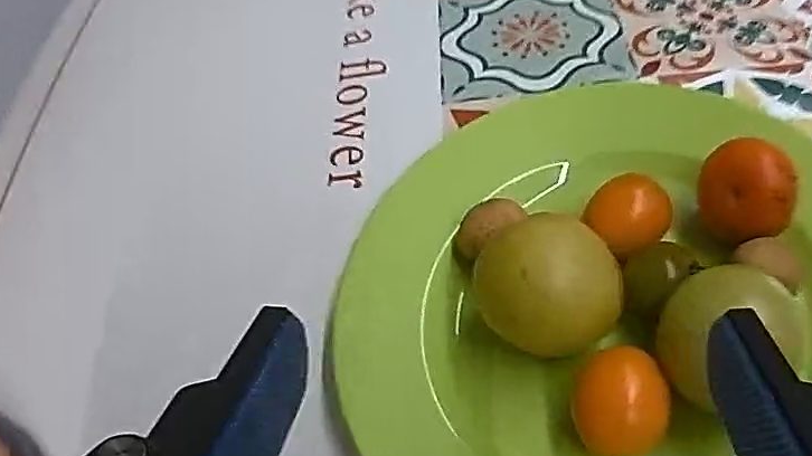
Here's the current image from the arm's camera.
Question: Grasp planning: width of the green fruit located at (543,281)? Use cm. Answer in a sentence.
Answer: A gripper closing on the green fruit located at (543,281) needs an opening of about 4.7 centimeters.

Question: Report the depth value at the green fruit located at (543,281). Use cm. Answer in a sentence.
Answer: The green fruit located at (543,281) has a depth from the camera of 21.7 centimeters.

